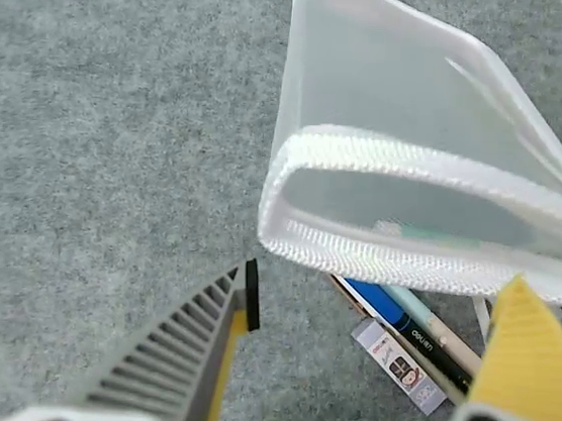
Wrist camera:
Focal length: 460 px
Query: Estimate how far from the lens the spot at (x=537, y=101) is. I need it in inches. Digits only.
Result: 11.1
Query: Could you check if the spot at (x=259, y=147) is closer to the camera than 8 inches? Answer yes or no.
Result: no
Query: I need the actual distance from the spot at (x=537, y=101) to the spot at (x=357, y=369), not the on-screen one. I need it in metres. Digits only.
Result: 0.194
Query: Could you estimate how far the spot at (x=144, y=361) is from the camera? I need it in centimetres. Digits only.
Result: 8.8
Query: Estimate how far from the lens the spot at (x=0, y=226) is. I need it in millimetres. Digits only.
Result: 257
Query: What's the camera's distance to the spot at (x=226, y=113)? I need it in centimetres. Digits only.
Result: 26.8
